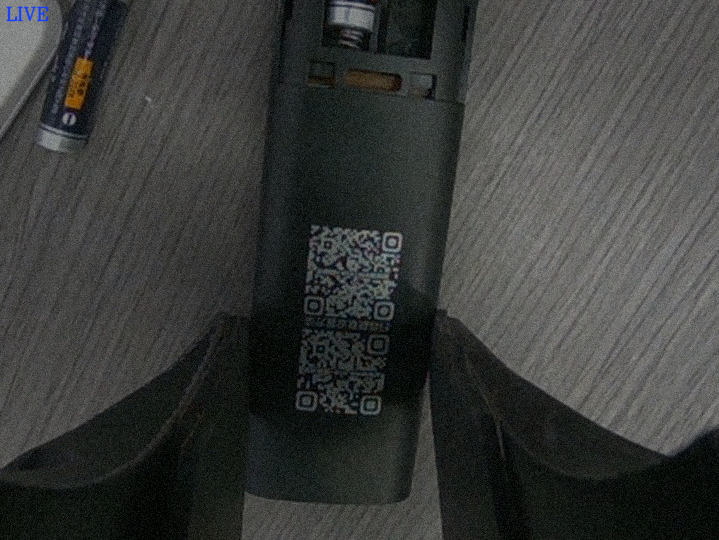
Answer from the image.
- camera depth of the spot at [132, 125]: 14 centimetres
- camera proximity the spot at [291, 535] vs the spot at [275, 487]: the spot at [275, 487]
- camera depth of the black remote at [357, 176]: 13 centimetres
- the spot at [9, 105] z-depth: 13 centimetres
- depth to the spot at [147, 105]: 14 centimetres
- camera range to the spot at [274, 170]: 13 centimetres
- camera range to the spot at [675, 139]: 15 centimetres
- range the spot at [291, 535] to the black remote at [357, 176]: 9 centimetres
